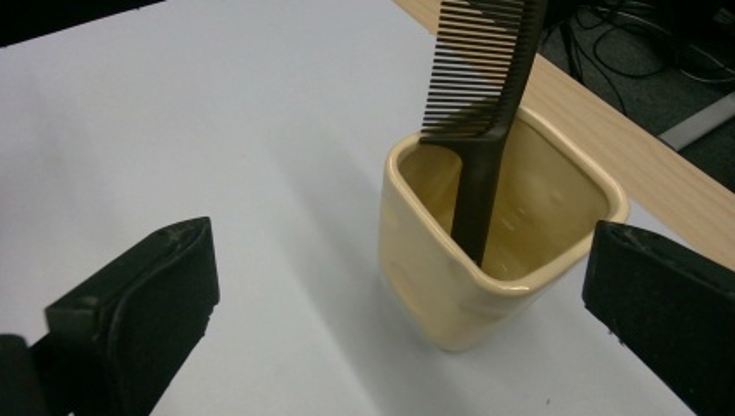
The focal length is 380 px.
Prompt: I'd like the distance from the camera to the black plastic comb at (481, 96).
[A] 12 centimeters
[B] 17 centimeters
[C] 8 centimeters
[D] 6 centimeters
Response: [B] 17 centimeters

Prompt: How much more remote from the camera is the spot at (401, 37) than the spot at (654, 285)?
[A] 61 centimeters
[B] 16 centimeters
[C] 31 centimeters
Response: [C] 31 centimeters

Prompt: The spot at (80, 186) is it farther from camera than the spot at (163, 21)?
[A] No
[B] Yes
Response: [A] No

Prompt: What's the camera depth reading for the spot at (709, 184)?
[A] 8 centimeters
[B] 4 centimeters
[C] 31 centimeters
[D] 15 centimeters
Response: [C] 31 centimeters

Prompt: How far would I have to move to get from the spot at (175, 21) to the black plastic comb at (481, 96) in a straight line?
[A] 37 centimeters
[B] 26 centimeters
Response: [A] 37 centimeters

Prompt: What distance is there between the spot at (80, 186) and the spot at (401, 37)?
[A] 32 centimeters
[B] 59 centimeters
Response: [A] 32 centimeters

